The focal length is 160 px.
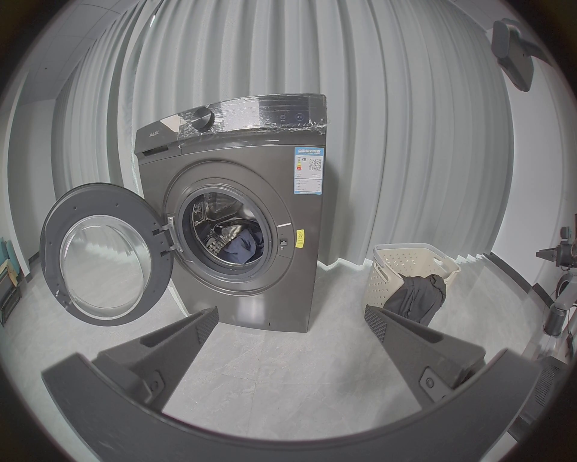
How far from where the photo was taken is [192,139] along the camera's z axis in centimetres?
32.8

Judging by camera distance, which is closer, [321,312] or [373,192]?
[321,312]

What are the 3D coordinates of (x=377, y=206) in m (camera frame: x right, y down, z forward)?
(0.609, -0.163, 0.966)

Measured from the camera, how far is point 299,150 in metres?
0.331

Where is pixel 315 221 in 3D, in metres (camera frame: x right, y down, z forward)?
(0.069, -0.024, 0.400)

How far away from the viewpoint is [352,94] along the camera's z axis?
0.672 meters

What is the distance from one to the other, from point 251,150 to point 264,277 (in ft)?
1.246

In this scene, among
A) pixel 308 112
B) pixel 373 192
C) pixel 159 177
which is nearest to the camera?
pixel 308 112

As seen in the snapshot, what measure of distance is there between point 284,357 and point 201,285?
0.441 m

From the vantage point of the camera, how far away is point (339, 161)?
2.643 feet

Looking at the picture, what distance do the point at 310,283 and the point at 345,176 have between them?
0.685 meters

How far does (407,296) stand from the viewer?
411mm

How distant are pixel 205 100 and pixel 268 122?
31.77 inches

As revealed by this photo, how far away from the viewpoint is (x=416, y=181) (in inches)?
32.86

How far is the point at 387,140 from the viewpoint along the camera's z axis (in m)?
0.778

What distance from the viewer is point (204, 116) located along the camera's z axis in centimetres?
29.6

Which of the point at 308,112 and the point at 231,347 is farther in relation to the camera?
the point at 231,347

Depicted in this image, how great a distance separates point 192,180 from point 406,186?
1.201 meters

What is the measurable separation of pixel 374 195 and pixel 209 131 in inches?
35.79

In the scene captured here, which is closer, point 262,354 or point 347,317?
point 262,354

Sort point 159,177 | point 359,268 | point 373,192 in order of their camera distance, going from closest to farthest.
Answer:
point 159,177, point 373,192, point 359,268

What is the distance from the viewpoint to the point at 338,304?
30.67 inches

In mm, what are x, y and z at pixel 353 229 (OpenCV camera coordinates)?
(448, -11, 1026)
